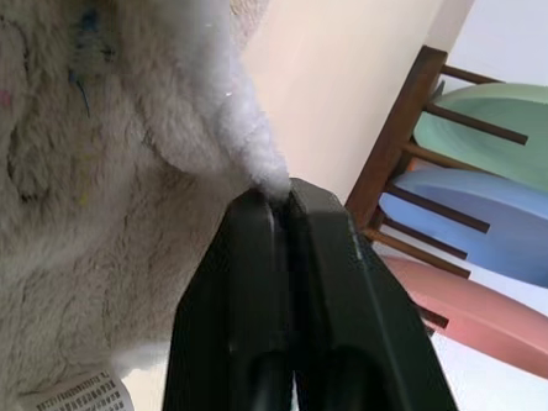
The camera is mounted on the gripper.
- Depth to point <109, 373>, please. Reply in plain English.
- The camera is separated from point <109, 373> by 106 mm.
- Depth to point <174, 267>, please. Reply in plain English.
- The camera is separated from point <174, 267> by 109 mm.
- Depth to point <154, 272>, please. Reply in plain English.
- The camera is separated from point <154, 272> by 106 mm.
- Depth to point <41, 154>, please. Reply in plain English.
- The camera is separated from point <41, 154> by 68 mm.
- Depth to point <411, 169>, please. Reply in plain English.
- The camera is separated from point <411, 169> by 427 mm.
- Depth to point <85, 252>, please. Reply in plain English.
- The camera is separated from point <85, 252> by 85 mm.
